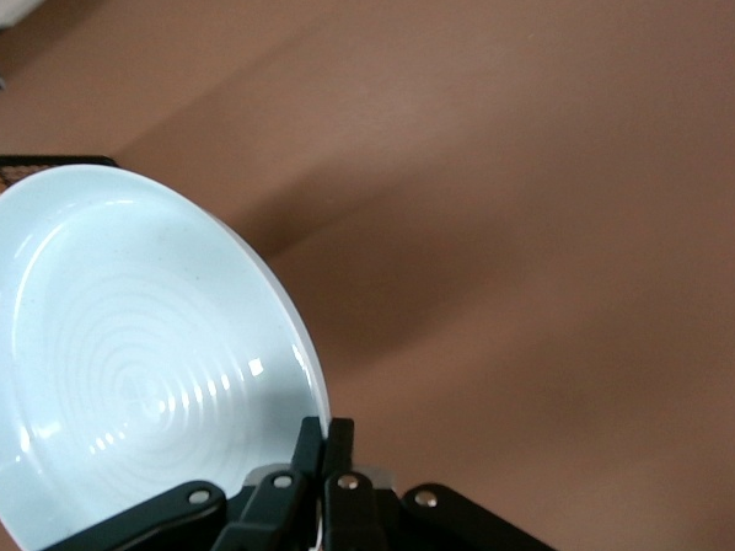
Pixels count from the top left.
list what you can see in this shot A shiny white dish held by a black gripper, a brown surface, part of a dark-rimmed object behind the dish, and a bit of something pale in the top left corner.
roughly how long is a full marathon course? A marathon is about 42.2 km long.
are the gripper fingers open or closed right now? Closed, gripping a rim
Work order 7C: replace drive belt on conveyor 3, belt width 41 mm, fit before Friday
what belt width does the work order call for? The work order calls for a belt width of 41 mm.
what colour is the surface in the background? Plain brown
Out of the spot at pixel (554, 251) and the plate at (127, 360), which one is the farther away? The spot at pixel (554, 251)
